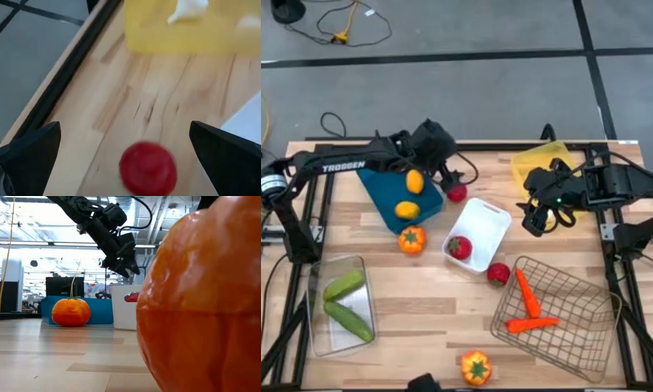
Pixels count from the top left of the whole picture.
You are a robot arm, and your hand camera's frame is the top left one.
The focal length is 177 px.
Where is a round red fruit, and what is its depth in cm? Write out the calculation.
Pixel: (147, 167)
Endpoints: (119, 168), (176, 168)
Span in the image = 176 - 119 = 57 px
Actual span ≈ 6.5 cm
Distance from the camera = focal length × actual span / span in the image = 177 × 6.5 / 57 = 20.2 cm
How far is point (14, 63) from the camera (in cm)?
143.9
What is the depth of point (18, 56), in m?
1.465
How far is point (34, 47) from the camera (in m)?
1.502
